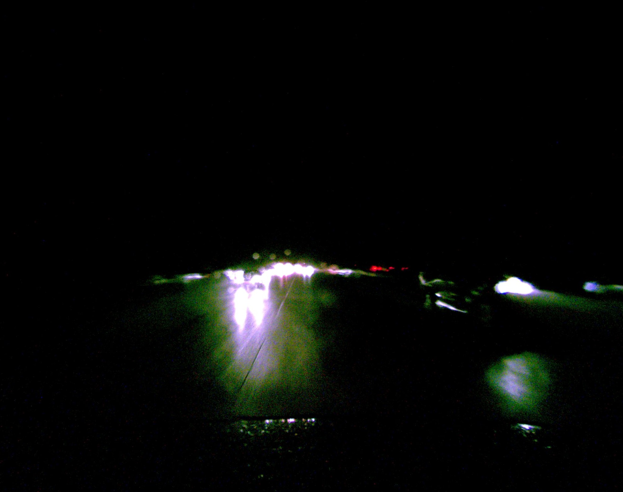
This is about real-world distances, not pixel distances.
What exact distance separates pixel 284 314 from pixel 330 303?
11.3 ft

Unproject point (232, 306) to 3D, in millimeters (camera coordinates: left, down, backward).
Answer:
(3555, 2675, -13162)

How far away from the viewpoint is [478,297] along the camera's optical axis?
8.65 m

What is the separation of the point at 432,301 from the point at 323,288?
13.7 metres

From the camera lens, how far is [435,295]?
9.28 meters

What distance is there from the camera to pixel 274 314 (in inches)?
419

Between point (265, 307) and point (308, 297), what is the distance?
14.3 feet

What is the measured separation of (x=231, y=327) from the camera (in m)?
8.64

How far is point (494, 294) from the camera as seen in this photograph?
28.0 feet

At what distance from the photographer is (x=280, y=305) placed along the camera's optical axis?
13184 millimetres

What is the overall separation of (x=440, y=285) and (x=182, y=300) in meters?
13.3

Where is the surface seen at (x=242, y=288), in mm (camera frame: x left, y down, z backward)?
(5890, 3463, -24912)

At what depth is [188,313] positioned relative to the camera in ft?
38.8

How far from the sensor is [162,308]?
13431mm

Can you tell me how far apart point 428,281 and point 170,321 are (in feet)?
28.4

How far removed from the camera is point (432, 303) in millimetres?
9406

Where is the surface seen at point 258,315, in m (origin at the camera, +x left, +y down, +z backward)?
(1.94, 2.46, -10.63)
